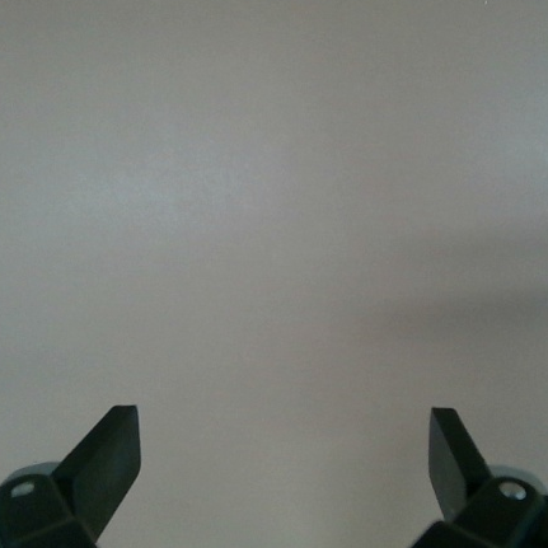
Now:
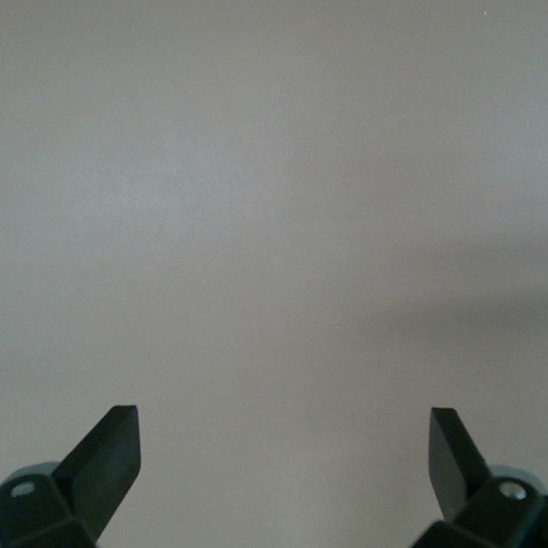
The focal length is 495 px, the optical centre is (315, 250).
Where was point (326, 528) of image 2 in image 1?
[325, 523]
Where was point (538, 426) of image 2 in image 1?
[538, 420]
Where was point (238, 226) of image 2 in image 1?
[235, 220]
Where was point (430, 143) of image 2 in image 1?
[429, 134]
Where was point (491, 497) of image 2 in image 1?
on the gripper
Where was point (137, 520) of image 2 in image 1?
[135, 515]
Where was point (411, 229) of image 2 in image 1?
[410, 222]
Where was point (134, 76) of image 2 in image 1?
[129, 68]
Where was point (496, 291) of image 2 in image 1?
[496, 285]
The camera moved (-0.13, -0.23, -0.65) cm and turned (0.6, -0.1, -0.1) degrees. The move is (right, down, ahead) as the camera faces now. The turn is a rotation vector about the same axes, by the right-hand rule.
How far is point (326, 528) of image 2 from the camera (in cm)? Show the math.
Same point in image 1: (325, 523)
Lens distortion: small
Corrected for the turn = (325, 523) rotated by (-0.6, 0.1, 0.1) degrees = (325, 530)
Disparity in y = 530 - 528 = 2 px, too small to triangulate
Depth ≈ 64.1 cm
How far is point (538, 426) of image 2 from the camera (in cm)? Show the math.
Same point in image 1: (538, 420)
Lens distortion: small
Corrected for the turn = (538, 420) rotated by (-0.6, 0.1, 0.1) degrees = (540, 426)
Disparity in x = 540 - 538 = 2 px, too small to triangulate
Depth ≈ 62.2 cm
